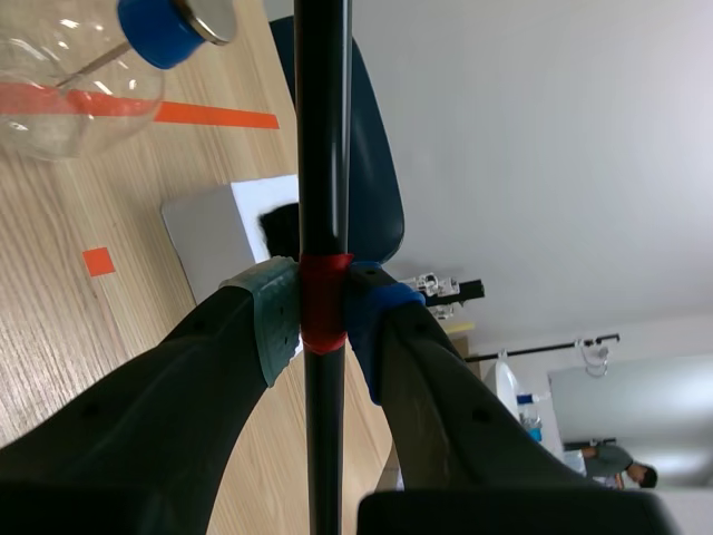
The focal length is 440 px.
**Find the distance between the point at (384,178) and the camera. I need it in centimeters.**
The camera is 79.9cm from the point at (384,178).

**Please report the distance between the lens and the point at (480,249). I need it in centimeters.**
Approximately 206.7cm.

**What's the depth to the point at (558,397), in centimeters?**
Somewhere near 269.9cm.

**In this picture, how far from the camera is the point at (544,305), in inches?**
96.3in or so.

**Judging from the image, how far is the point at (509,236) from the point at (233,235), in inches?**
Best guess: 71.0in.

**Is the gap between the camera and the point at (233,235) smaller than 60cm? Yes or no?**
Yes.

